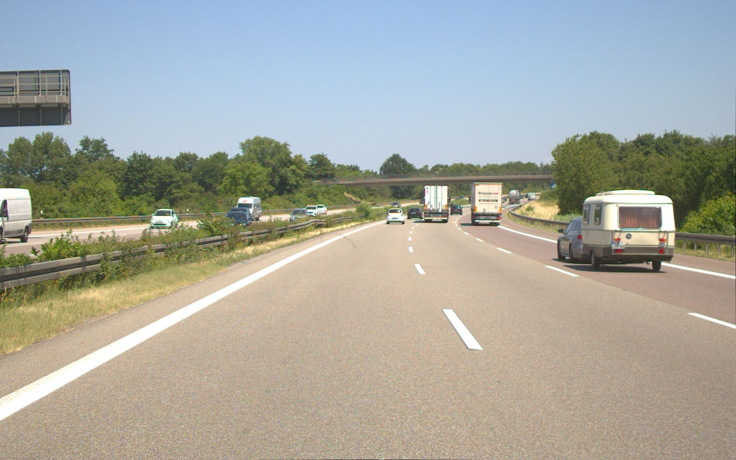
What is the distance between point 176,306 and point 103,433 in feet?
39.0

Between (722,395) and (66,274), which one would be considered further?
(66,274)

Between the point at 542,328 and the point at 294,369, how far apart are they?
573 cm

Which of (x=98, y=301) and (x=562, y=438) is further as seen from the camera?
(x=98, y=301)

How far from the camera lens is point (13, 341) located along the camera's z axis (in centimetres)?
1444

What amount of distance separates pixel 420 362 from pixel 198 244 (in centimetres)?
2343

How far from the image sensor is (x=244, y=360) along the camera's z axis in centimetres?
1338

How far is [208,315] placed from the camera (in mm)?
19040

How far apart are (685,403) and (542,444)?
2.28 m

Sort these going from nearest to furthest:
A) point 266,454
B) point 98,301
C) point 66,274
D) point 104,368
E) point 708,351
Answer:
1. point 266,454
2. point 104,368
3. point 708,351
4. point 98,301
5. point 66,274

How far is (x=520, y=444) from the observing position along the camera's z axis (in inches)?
343

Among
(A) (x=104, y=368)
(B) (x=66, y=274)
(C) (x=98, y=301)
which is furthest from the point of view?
(B) (x=66, y=274)

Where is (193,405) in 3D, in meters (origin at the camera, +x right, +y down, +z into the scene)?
(-1.35, 1.40, 10.26)

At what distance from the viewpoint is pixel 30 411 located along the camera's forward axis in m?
9.89

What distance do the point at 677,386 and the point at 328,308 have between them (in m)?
9.35

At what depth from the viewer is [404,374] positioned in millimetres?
12323

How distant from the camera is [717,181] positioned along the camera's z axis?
63.4 m

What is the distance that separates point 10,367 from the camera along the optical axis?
41.6 feet

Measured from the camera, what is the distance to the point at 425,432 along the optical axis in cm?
903

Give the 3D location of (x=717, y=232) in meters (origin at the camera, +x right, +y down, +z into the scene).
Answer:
(15.75, 0.33, 58.78)

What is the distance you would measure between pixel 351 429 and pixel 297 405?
3.87 feet

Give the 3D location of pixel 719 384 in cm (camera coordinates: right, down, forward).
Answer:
(319, 142, 1182)

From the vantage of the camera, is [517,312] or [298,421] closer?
[298,421]
